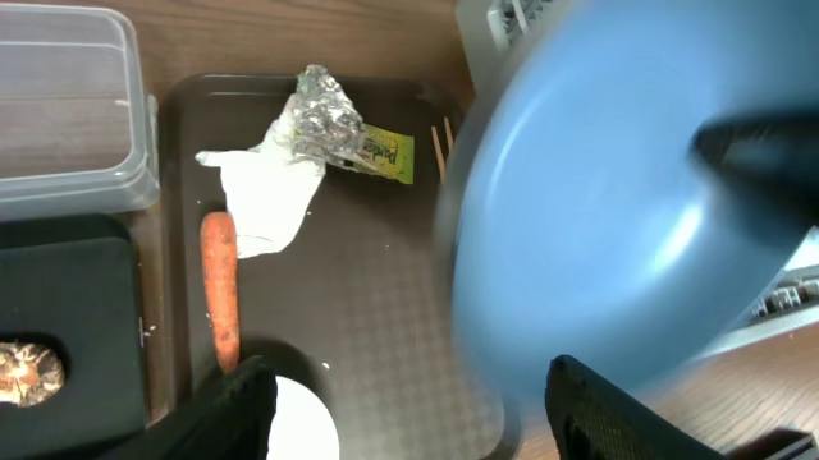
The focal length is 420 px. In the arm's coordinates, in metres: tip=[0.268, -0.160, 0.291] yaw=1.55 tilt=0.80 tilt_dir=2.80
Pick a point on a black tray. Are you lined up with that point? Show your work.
Black tray: at (346, 307)
Spot straight below the gripper: (305, 360)
Error right in the picture ≈ 0.033 m
Error up in the picture ≈ 0.048 m
Picture right, in the arm's axes = (cos(yaw), sin(yaw)) = (cos(1.55), sin(1.55)) = (0.021, 1.000)
Picture up, in the arm's axes = (-sin(yaw), cos(yaw)) = (-1.000, 0.021)
Move = error right · picture right + error up · picture up = 0.033 · (0.021, 1.000) + 0.048 · (-1.000, 0.021) = (-0.047, 0.034) m
Goal = tip + move = (0.268, -0.160) + (-0.047, 0.034) = (0.221, -0.126) m
Distance to move = √((-0.047)² + 0.034²) = 0.058 m
Lined up (within 0.02 m)? 0.058 ≥ 0.02, so no
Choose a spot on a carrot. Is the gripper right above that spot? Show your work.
Carrot: at (218, 235)
Spot straight below the gripper: (305, 360)
Error right in the picture ≈ -0.081 m
Error up in the picture ≈ 0.098 m
Picture right, in the arm's axes = (cos(yaw), sin(yaw)) = (cos(1.55), sin(1.55)) = (0.021, 1.000)
Picture up, in the arm's axes = (-sin(yaw), cos(yaw)) = (-1.000, 0.021)
Move = error right · picture right + error up · picture up = -0.081 · (0.021, 1.000) + 0.098 · (-1.000, 0.021) = (-0.100, -0.079) m
Goal = tip + move = (0.268, -0.160) + (-0.100, -0.079) = (0.168, -0.239) m
Distance to move = √((-0.100)² + (-0.079)²) = 0.127 m
Lined up (within 0.02 m)? 0.127 ≥ 0.02, so no
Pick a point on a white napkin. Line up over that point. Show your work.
White napkin: at (271, 179)
Spot straight below the gripper: (305, 360)
Error right in the picture ≈ -0.044 m
Error up in the picture ≈ 0.158 m
Picture right, in the arm's axes = (cos(yaw), sin(yaw)) = (cos(1.55), sin(1.55)) = (0.021, 1.000)
Picture up, in the arm's axes = (-sin(yaw), cos(yaw)) = (-1.000, 0.021)
Move = error right · picture right + error up · picture up = -0.044 · (0.021, 1.000) + 0.158 · (-1.000, 0.021) = (-0.159, -0.041) m
Goal = tip + move = (0.268, -0.160) + (-0.159, -0.041) = (0.109, -0.201) m
Distance to move = √((-0.159)² + (-0.041)²) = 0.164 m
Lined up to begin with (within 0.02 m)? 0.164 ≥ 0.02, so no
